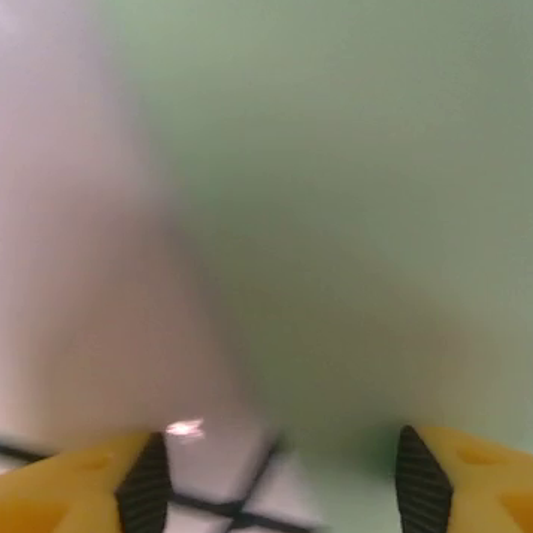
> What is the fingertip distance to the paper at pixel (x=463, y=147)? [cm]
The fingertips are 6 centimeters from the paper at pixel (x=463, y=147).
